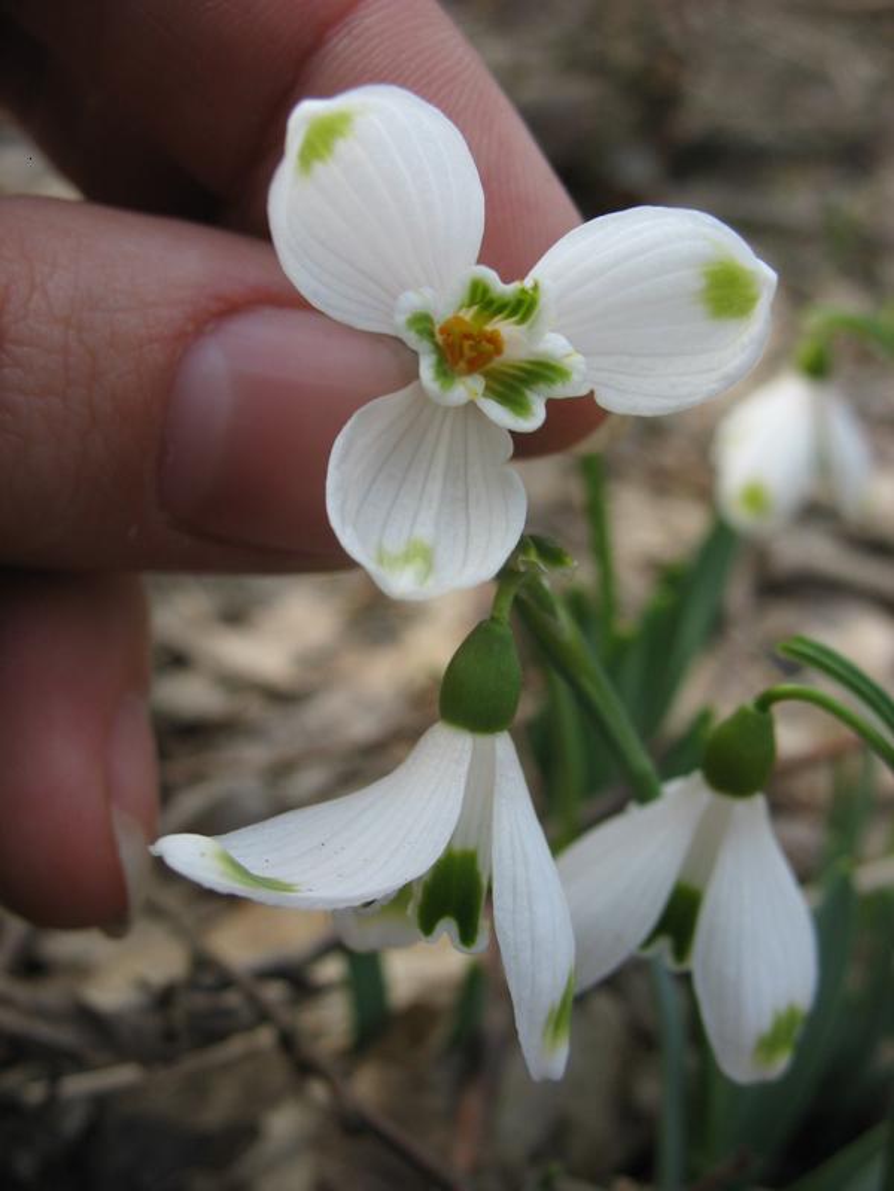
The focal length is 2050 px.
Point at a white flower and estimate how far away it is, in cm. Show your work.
Pixel: (487, 331)
Endpoints: (273, 228), (684, 407)
Span in the image = √((684 − 273)² + (407 − 228)²) = 448 px
Real span ≈ 2.6 cm
Depth = focal length × real span / span in the image = 2050 × 2.6 / 448 = 11.9 cm
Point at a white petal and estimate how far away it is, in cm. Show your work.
Pixel: (529, 920)
Endpoints: (502, 733), (553, 1078)
Span in the image = √((553 − 502)² + (1078 − 733)²) = 349 px
Real span ≈ 1.9 cm
Depth = focal length × real span / span in the image = 2050 × 1.9 / 349 = 11.2 cm
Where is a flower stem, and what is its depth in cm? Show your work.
Pixel: (587, 685)
Endpoints: (528, 584), (659, 795)
Span in the image = √((659 − 528)² + (795 − 584)²) = 248 px
Real span ≈ 1.6 cm
Depth = focal length × real span / span in the image = 2050 × 1.6 / 248 = 13.2 cm
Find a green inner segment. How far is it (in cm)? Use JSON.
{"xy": [453, 895], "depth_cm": 11.9}
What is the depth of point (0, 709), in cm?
17.6
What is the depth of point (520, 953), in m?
0.113
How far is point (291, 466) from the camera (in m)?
0.149
